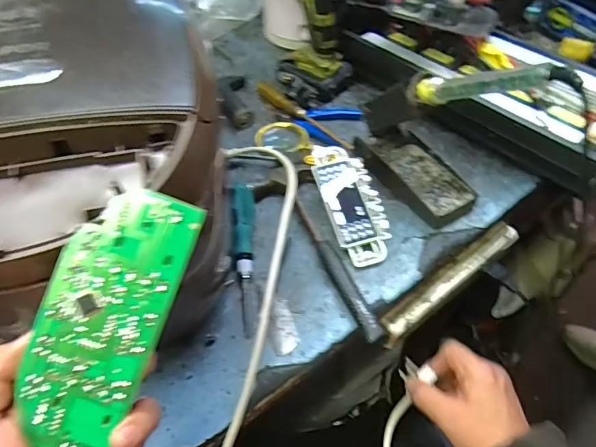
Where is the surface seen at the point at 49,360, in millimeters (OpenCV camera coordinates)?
(-135, 74, 245)

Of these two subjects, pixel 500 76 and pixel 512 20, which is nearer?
pixel 500 76

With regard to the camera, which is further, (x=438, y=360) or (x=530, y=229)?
(x=530, y=229)

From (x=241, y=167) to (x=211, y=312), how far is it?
0.760ft

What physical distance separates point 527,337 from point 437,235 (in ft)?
3.083

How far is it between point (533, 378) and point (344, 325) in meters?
1.055

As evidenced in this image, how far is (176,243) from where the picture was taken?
250 millimetres

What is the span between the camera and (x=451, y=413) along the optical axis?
17.44 inches

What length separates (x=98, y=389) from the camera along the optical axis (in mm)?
246

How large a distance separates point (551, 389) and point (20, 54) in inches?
55.14

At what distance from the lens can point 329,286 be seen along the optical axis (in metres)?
0.485

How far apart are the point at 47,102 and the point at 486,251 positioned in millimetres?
474

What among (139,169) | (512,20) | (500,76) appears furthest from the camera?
(512,20)

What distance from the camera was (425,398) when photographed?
18.09 inches

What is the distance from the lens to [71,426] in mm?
247

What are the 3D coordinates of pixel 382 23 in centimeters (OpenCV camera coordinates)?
(14.1, -33.3, 75.5)

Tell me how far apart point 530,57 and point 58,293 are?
0.683m

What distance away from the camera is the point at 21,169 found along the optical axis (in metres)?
0.286

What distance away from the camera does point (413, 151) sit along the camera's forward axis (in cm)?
60.4

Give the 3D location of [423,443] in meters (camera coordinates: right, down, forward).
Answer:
(0.149, 0.262, 0.537)

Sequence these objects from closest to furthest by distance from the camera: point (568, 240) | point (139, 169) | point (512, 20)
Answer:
point (139, 169) < point (512, 20) < point (568, 240)

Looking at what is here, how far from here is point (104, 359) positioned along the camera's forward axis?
24.9 cm

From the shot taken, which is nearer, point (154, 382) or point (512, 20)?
point (154, 382)
